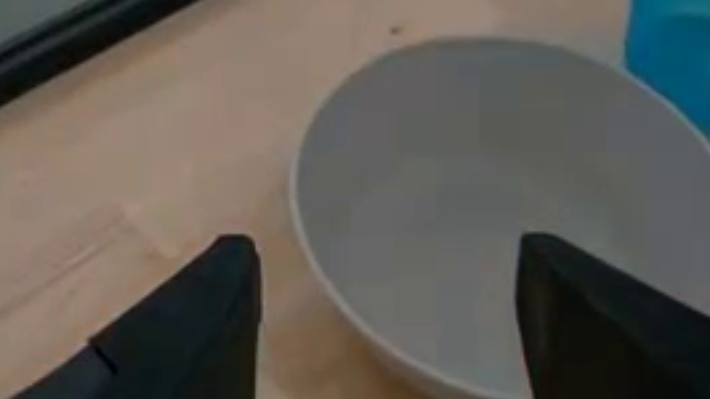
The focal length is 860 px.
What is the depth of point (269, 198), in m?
0.399
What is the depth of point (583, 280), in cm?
9.0
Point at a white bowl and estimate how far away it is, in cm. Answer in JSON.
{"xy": [487, 136], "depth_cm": 40.8}
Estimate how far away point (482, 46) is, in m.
0.380
